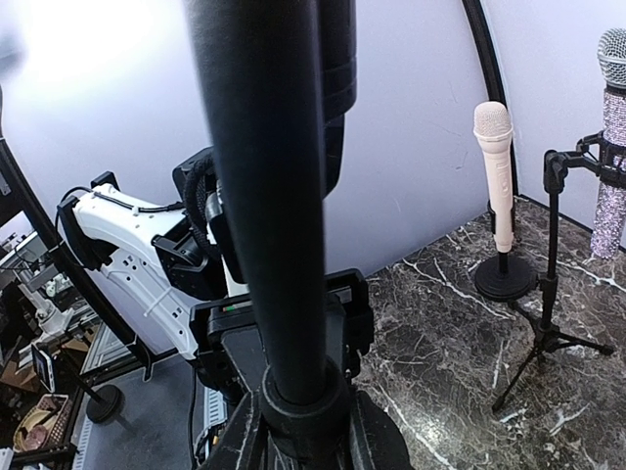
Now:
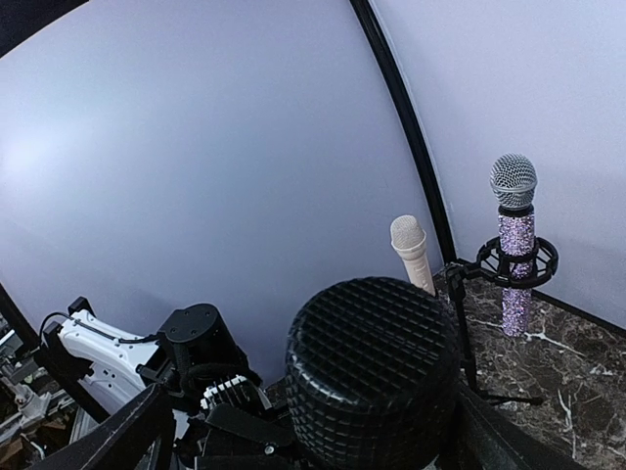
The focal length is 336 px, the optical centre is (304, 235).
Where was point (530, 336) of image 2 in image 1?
[599, 280]
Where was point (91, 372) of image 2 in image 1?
[109, 261]
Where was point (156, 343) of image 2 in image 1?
[185, 214]
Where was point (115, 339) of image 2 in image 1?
[134, 208]
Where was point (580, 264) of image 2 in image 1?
out of view
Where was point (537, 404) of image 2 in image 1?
[606, 354]
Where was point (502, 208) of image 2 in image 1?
[610, 86]
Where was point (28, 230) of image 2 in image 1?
[58, 115]
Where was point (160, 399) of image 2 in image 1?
on the gripper
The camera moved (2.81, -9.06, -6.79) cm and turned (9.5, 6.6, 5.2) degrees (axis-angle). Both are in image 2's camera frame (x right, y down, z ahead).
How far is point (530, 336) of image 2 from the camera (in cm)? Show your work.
Same point in image 1: (599, 280)
Lens distortion: too large to triangulate
Estimated depth ≈ 53.0 cm
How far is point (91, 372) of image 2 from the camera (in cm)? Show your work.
Same point in image 1: (109, 261)
Lens distortion: too large to triangulate
Estimated depth ≈ 43.7 cm
